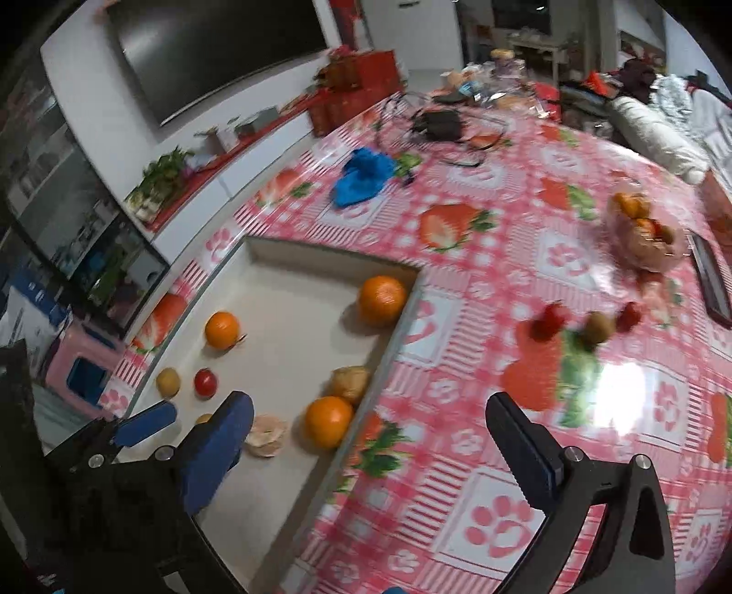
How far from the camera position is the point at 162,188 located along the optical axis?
3.801 feet

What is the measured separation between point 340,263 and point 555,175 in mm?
327

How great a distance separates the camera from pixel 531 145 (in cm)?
35.4

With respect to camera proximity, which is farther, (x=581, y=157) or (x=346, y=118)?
(x=346, y=118)

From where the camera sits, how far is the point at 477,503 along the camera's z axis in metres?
0.14

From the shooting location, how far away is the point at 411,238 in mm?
275

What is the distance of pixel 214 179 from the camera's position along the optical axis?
130.8 centimetres

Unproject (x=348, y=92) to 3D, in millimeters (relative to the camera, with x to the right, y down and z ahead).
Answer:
(-163, -1753, 1742)

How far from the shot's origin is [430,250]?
0.858ft

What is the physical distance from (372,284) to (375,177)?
0.19 metres

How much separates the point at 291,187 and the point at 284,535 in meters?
0.40

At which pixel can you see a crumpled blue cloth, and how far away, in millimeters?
[364, 176], 343 millimeters

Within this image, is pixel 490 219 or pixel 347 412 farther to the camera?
pixel 490 219

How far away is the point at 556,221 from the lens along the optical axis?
0.25 meters

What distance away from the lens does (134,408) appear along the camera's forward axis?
0.19 meters

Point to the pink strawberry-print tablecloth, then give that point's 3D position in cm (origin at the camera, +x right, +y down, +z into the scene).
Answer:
(480,256), at (10.4, -5.3, 24.5)

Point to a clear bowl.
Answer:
(659, 262)

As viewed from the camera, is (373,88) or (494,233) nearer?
(494,233)

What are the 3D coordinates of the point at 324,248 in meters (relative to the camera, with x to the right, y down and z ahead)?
(-0.041, -0.057, 0.247)

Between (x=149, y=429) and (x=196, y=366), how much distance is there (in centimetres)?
10.6
